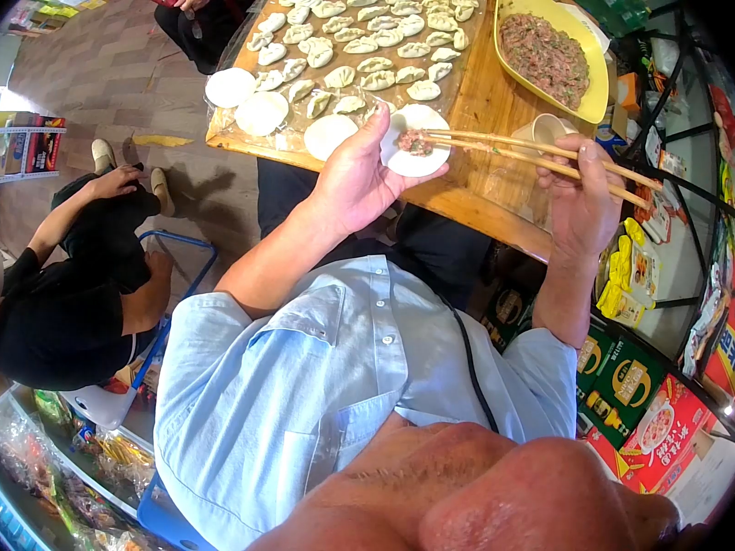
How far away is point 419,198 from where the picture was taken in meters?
0.413

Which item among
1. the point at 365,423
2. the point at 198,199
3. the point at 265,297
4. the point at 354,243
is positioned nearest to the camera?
the point at 365,423

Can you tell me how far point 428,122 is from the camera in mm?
262

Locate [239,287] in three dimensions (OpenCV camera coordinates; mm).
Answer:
(-158, 15, 324)

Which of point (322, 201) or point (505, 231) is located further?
point (505, 231)

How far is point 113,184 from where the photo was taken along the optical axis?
1.469 feet

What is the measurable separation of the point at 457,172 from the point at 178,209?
1152 millimetres

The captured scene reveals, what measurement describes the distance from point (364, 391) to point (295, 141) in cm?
35.0

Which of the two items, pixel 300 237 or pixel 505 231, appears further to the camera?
pixel 505 231

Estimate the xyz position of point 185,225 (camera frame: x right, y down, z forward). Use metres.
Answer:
(-0.791, -0.226, 1.039)

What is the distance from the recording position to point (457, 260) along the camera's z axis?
20.93 inches

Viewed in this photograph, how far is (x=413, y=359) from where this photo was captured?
9.90 inches

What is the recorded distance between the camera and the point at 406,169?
0.282 metres

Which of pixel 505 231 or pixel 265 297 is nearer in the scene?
pixel 265 297

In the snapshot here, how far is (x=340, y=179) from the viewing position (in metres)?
0.246

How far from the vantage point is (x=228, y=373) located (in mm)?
216

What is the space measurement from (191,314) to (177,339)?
0.124ft

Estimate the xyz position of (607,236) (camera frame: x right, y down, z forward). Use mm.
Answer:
(219, -36, 185)

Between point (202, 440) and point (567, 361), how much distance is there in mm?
427

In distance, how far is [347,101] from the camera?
1.155 feet

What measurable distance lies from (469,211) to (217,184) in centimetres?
100.1

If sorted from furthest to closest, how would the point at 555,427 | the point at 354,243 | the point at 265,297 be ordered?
the point at 354,243 → the point at 265,297 → the point at 555,427

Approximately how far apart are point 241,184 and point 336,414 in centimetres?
104.3
